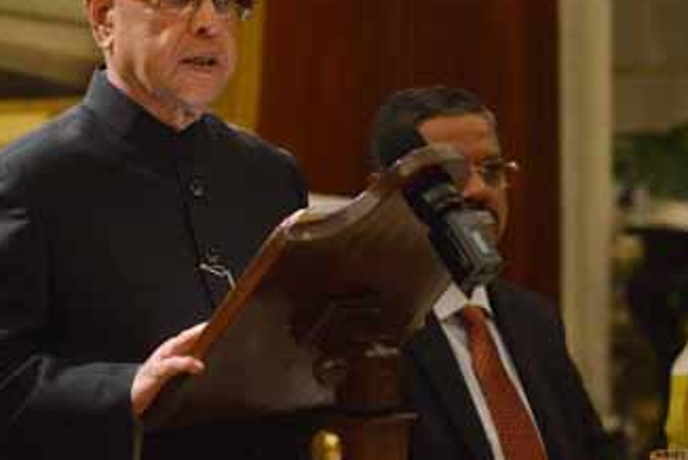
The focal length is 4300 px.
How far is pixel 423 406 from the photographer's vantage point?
21.4 ft

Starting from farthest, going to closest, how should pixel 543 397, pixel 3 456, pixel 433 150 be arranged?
pixel 543 397
pixel 3 456
pixel 433 150

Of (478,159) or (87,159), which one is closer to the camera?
(87,159)

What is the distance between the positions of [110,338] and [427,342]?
131 cm

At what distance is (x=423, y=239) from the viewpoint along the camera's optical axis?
476 centimetres

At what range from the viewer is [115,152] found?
549 centimetres

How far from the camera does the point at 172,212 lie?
5510 mm

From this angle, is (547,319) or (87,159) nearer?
(87,159)

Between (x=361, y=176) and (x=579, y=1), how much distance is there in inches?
47.0

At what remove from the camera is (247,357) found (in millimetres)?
4708

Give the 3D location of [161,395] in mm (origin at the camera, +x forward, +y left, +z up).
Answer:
(4791, 204, -185)

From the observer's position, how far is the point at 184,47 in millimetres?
5365

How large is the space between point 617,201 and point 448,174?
904cm

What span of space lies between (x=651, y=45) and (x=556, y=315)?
23.8ft

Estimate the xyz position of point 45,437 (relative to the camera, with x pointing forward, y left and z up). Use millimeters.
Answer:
(5097, 355, -247)

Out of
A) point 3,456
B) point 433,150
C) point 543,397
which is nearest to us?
point 433,150

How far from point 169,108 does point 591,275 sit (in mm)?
6694

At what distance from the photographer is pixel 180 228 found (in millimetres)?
5507

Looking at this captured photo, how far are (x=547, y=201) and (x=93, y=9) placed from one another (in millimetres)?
6246

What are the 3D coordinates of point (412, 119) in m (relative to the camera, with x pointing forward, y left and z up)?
(6.99, -0.11, 0.18)

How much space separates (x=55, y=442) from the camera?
508cm

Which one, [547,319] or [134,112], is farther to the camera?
[547,319]

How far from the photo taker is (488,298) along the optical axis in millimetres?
6811
